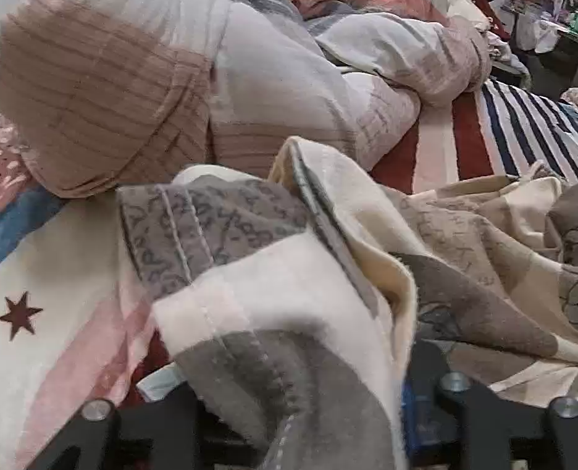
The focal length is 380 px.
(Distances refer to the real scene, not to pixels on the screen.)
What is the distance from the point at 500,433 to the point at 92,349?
12.06 inches

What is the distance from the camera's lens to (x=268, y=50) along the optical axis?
1.043 ft

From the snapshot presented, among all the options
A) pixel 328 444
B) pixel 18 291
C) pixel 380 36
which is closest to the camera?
pixel 328 444

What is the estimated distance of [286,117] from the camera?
0.34m

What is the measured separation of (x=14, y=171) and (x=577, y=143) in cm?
120.1

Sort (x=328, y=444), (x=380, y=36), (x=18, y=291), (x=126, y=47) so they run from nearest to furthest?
1. (x=328, y=444)
2. (x=126, y=47)
3. (x=18, y=291)
4. (x=380, y=36)

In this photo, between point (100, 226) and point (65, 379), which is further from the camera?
point (100, 226)

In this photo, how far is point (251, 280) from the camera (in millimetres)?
78

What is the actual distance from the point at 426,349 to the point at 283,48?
31.4cm

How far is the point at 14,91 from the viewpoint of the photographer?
0.22 meters

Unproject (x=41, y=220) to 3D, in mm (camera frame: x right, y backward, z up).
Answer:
(-287, -370, 12)

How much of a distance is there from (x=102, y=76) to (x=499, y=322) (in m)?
0.28

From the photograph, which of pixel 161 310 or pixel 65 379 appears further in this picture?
pixel 65 379

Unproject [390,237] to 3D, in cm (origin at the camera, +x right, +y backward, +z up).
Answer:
(3.3, -12.0, -0.1)

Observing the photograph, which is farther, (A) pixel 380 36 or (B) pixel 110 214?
(A) pixel 380 36

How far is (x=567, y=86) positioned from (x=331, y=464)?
5.692 ft

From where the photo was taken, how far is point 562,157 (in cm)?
70.7

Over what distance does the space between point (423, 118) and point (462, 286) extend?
66.8 centimetres

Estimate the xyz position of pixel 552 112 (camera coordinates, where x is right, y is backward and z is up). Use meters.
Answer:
(0.845, -0.958, 0.389)

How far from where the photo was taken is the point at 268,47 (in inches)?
12.54

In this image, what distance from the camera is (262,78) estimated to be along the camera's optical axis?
317 millimetres

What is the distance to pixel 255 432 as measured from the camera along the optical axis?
7.0 cm

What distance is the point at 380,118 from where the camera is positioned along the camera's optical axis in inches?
17.49
